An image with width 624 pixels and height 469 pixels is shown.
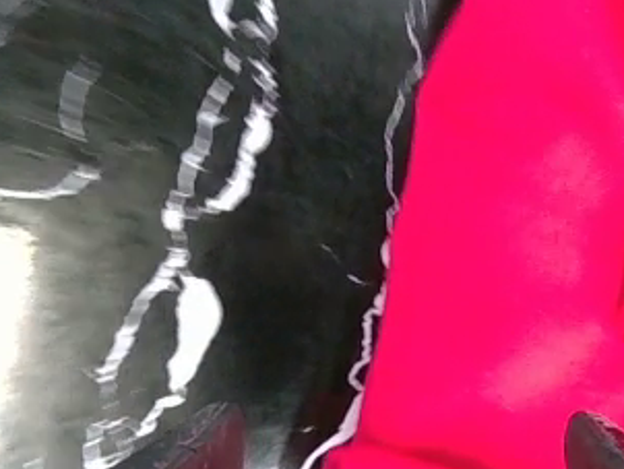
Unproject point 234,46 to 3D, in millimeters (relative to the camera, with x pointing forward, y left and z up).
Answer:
(191, 17, 42)

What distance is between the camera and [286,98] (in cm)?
19.2

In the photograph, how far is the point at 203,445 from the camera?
12.5 cm

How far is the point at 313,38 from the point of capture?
0.630 feet

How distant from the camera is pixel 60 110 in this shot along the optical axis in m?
0.188

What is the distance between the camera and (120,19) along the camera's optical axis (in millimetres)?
188

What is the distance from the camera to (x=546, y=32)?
0.185 meters

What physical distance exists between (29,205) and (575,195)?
12.3 centimetres

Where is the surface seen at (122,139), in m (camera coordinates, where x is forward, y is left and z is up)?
(0.189, 0.041, 0.020)

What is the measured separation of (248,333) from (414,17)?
84 millimetres

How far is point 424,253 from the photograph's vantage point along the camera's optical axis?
7.42 inches

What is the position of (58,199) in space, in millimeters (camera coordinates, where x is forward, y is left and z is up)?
(188, 55, 7)

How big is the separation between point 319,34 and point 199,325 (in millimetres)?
73

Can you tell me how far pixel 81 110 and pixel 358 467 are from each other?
102 mm

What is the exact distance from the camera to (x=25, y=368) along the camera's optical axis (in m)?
0.189

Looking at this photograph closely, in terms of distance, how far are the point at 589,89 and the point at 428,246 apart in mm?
52

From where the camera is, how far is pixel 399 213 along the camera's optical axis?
19.2 centimetres
